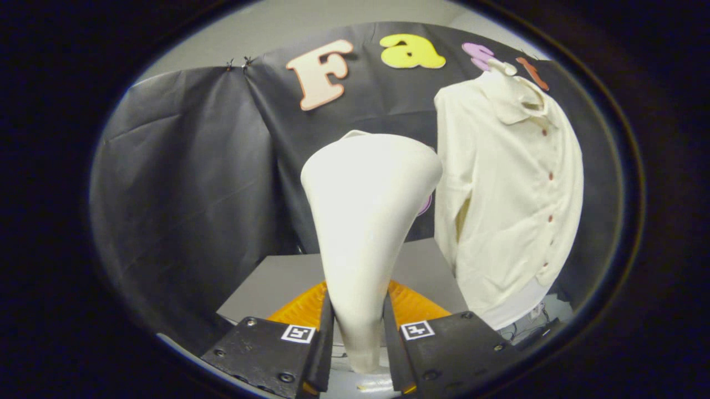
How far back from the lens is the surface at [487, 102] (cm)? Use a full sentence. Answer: From the lens, the surface at [487, 102] is about 19.2 cm away.
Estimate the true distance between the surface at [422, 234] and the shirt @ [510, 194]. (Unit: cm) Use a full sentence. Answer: Between the surface at [422, 234] and the shirt @ [510, 194], the distance is 43.6 cm.
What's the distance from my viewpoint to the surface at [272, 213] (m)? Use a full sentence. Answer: The distance from the camera to the surface at [272, 213] is 0.595 m.
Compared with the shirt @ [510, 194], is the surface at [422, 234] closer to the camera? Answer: no
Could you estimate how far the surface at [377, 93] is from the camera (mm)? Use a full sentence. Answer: The surface at [377, 93] appears at a camera distance of 482 mm.
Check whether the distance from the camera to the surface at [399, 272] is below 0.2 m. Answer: no
